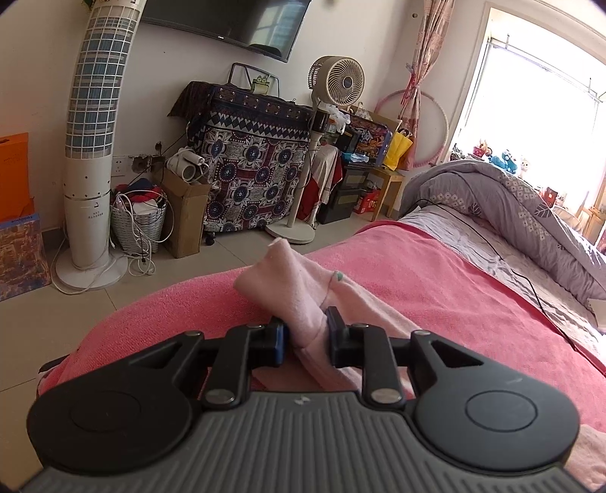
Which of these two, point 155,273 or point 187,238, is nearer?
point 155,273

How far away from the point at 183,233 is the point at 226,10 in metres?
0.96

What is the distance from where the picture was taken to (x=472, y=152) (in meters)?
2.51

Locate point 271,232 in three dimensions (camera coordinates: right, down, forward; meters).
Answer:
(-0.180, -0.071, 1.513)

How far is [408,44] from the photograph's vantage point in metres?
2.01

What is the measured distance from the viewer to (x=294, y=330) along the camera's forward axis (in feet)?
0.40

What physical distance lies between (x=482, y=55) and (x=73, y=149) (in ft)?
9.95

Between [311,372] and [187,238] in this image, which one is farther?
[187,238]

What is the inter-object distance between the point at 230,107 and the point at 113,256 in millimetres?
739

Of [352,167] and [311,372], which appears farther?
[352,167]

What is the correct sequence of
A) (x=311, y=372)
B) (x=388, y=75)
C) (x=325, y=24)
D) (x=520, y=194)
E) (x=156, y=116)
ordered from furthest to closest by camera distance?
(x=388, y=75)
(x=325, y=24)
(x=156, y=116)
(x=520, y=194)
(x=311, y=372)

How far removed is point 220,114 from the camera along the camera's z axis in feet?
3.21

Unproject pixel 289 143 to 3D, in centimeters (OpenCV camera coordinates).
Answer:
(-7.6, -50.3, 133.8)

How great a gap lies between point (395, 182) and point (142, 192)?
2.00 meters

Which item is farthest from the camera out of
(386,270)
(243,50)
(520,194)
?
(243,50)

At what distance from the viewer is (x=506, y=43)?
1.85m

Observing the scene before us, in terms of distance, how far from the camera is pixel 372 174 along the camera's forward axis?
80.53 inches

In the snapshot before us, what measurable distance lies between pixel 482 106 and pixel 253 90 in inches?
105.36

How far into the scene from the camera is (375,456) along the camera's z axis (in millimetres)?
41

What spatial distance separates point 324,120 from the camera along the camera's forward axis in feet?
4.36

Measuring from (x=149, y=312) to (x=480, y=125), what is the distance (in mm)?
3348

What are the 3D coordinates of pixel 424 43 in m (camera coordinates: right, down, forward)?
(1.041, -1.767, 1.851)

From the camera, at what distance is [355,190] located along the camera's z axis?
6.633 feet
